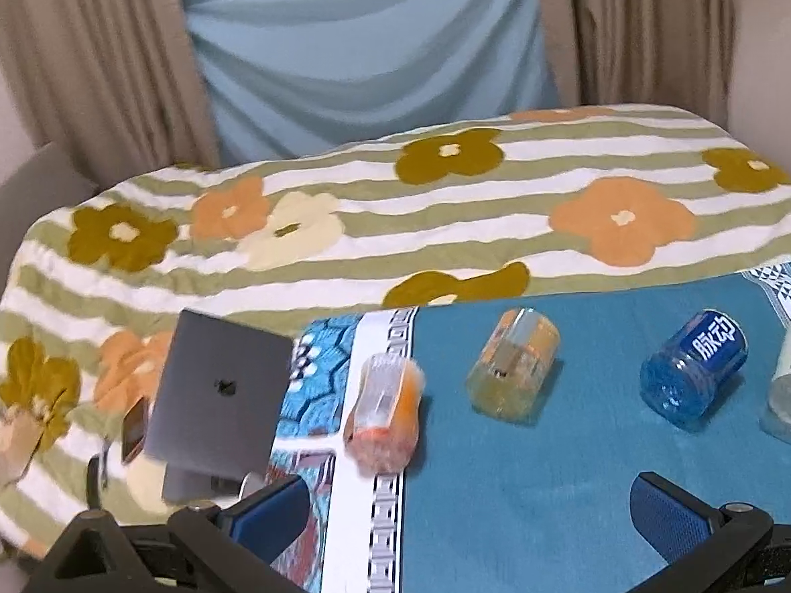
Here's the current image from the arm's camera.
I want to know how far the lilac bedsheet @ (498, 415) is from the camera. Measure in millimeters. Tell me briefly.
This photo doesn't show any lilac bedsheet.
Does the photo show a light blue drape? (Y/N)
Y
